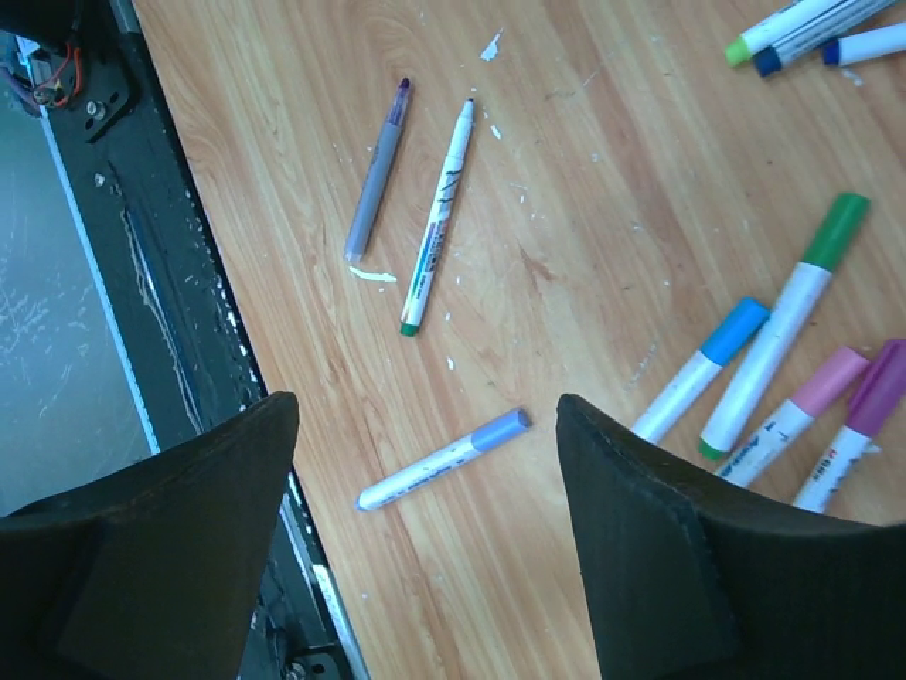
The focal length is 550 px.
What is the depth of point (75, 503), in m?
0.076
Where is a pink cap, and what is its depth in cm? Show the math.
Location: (838, 371)
Endpoints: (802, 408), (856, 354)
Apparent size = sqrt((856 - 802)^2 + (408 - 354)^2) = 76 px
Real size ≈ 2.9 cm
Depth = focal length * real size / apparent size = 550 * 2.9 / 76 = 21.0 cm
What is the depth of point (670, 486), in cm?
8.5
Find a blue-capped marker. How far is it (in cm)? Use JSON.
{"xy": [746, 318], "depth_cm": 23.3}
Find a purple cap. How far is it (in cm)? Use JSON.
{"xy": [882, 388], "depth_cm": 21.3}
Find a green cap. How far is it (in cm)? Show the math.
Location: (841, 225)
Endpoints: (818, 265), (858, 195)
Apparent size = sqrt((858 - 818)^2 + (265 - 195)^2) = 81 px
Real size ≈ 3.0 cm
Depth = focal length * real size / apparent size = 550 * 3.0 / 81 = 20.4 cm
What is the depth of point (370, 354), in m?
0.332
